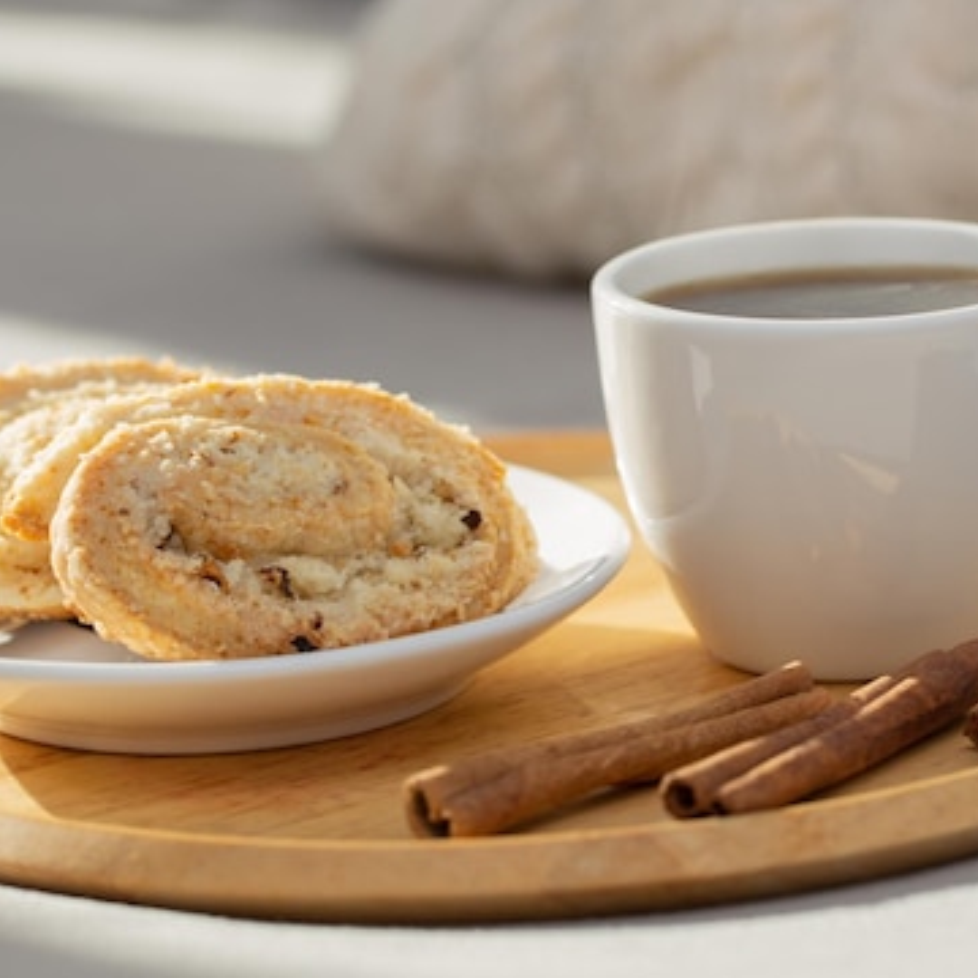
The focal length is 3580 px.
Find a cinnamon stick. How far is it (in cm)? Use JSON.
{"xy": [599, 756], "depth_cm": 56.8}
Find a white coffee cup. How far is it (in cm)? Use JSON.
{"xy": [865, 436], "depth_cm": 60.5}
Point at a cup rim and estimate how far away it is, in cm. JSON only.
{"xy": [829, 229], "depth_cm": 66.0}
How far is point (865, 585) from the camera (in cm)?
61.8
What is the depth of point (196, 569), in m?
0.590
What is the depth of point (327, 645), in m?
0.587
